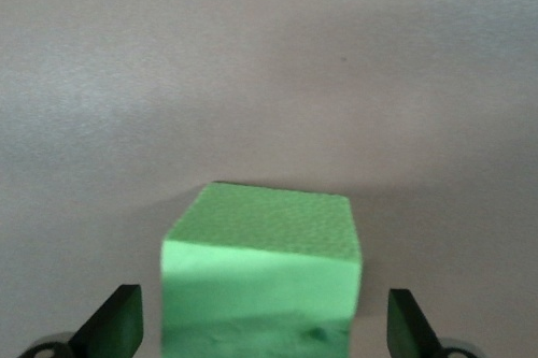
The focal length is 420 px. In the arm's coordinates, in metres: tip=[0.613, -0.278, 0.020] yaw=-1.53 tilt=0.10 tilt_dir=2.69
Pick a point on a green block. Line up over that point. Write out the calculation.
Green block: at (260, 262)
Spot straight below the gripper: (265, 309)
Offset right in the picture ~ 0.002 m
Offset up in the picture ~ 0.035 m
Picture right, in the arm's axes = (cos(yaw), sin(yaw)) = (cos(-1.53), sin(-1.53)) = (0.041, -0.999)
Picture up, in the arm's axes = (-sin(yaw), cos(yaw)) = (0.999, 0.041)
Move = offset right * picture right + offset up * picture up = 0.002 * (0.041, -0.999) + 0.035 * (0.999, 0.041) = (0.035, -0.001) m
Goal = tip + move = (0.613, -0.278) + (0.035, -0.001) = (0.648, -0.279) m
Distance to move = sqrt(0.035**2 + (-0.001)**2) = 0.035 m
Lined up before the move (within 0.02 m)? 0.035 >= 0.02, so no
